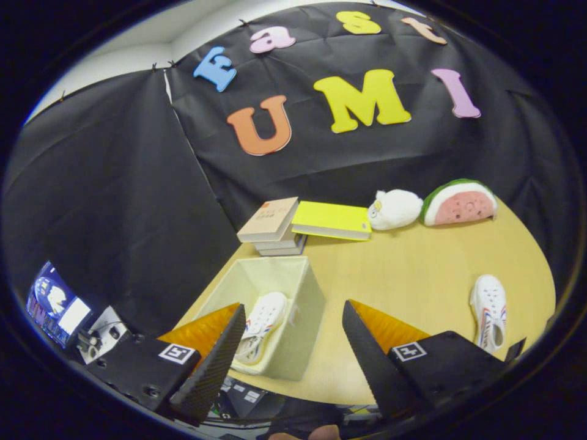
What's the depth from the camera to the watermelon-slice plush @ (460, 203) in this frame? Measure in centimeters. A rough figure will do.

Roughly 45 cm.

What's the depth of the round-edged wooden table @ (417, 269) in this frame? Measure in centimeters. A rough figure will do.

Roughly 43 cm.

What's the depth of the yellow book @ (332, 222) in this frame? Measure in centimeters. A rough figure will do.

Roughly 66 cm.

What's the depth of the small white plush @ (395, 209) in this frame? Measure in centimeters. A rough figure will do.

Roughly 57 cm.

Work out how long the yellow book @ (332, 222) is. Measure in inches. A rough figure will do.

Roughly 11 in.

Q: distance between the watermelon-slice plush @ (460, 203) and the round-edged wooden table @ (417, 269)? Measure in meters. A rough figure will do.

Roughly 0.29 m.

